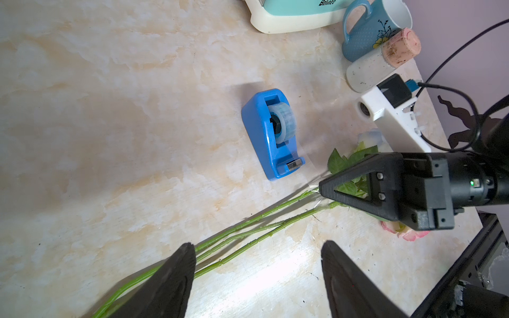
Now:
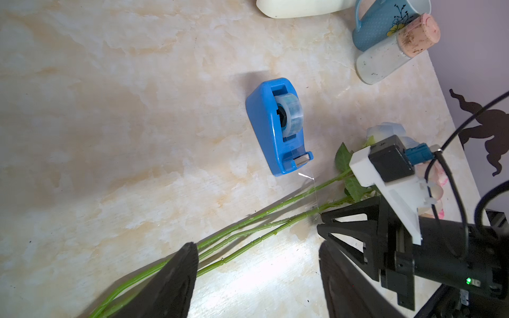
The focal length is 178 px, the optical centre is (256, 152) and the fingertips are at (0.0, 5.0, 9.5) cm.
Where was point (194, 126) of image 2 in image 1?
[193, 134]
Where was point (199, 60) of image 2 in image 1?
[198, 73]
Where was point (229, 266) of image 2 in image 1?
[226, 267]
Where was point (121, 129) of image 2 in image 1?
[124, 138]
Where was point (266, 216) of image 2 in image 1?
[261, 219]
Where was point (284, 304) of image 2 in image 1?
[280, 304]
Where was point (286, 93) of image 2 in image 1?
[279, 103]
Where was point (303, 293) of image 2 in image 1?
[298, 293]
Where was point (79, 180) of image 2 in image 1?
[85, 186]
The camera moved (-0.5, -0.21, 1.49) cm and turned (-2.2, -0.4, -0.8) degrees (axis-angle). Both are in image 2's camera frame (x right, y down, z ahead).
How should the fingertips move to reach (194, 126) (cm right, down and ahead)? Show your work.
Match in image 1: (193, 134)
Lens distortion: small
Without the rotation = (193, 134) rotated by (2.2, 0.4, 0.8) degrees = (194, 126)
Parallax in x = 194 - 194 = 0 px, too small to triangulate
Estimated depth ≈ 22.7 cm
Right of the camera = (x - centre x) · depth / focal length = (194 - 256) · 22.7 / 178 = -7.9 cm
Down from the camera = (y - centre y) · depth / focal length = (126 - 152) · 22.7 / 178 = -3.3 cm
From the fingertips = (right, down, depth) - fingertips = (-7.9, -3.3, 22.7) - (0.0, 5.0, 9.5) = (-7.9, -8.3, 13.2) cm
Would the fingertips close on that exact spot? no
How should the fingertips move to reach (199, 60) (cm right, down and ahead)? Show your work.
Match in image 1: (198, 73)
Lens distortion: small
Without the rotation = (198, 73) rotated by (2.2, 0.4, 0.8) degrees = (200, 64)
Parallax in y = 64 - 60 = 4 px, too small to triangulate
Estimated depth ≈ 24.5 cm
Right of the camera ≈ -7.9 cm
Down from the camera ≈ -11.9 cm
From the fingertips = (right, down, depth) - fingertips = (-7.9, -11.9, 24.5) - (0.0, 5.0, 9.5) = (-7.9, -16.9, 15.0) cm
Would the fingertips close on that exact spot? no
